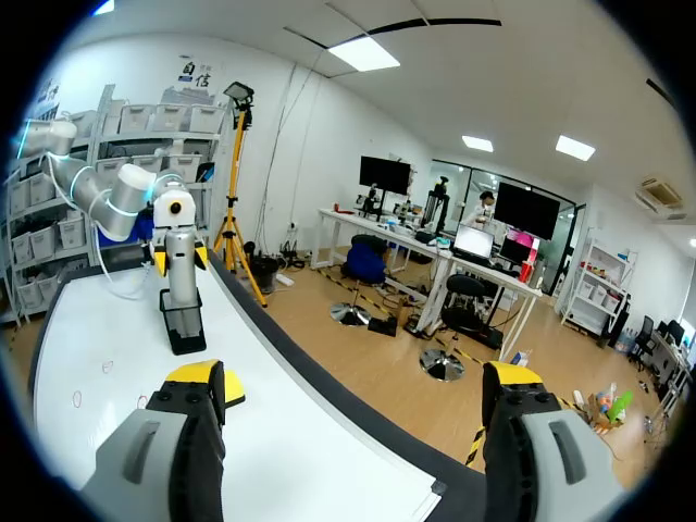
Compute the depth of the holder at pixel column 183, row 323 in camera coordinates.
Somewhere near 0.29 meters.

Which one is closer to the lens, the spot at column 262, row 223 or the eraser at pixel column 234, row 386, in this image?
The eraser at pixel column 234, row 386 is closer.

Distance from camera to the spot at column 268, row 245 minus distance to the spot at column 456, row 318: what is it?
Around 1.37 meters, I think.

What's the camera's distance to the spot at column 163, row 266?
It's about 0.25 meters away.

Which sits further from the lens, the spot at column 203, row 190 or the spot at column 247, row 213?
The spot at column 247, row 213.

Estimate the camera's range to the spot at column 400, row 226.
2.08 meters or so.

